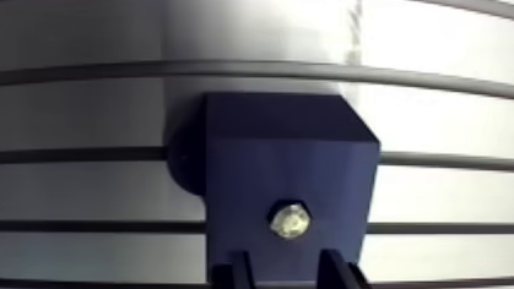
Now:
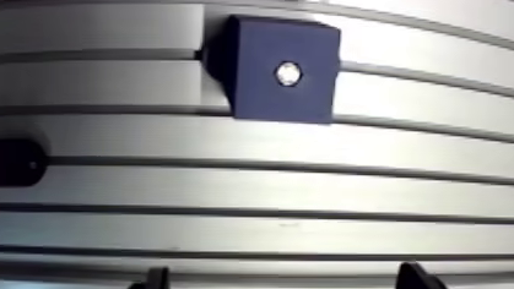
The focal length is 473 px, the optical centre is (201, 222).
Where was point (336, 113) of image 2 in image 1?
[371, 222]
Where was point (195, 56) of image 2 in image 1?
[158, 155]
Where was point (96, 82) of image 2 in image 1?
[31, 192]
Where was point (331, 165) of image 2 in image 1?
hidden
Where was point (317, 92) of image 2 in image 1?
[335, 241]
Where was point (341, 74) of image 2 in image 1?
[379, 168]
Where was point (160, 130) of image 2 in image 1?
[120, 251]
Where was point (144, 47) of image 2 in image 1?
[83, 145]
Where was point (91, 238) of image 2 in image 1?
out of view
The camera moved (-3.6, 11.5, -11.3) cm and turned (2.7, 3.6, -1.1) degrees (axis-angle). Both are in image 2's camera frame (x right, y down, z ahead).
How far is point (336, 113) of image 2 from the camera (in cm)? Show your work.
In image 1: (371, 222)
Lens distortion: too large to triangulate
Estimated depth ≈ 40.8 cm
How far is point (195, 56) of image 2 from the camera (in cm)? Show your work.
In image 1: (158, 155)
Lens distortion: too large to triangulate
Estimated depth ≈ 38.9 cm
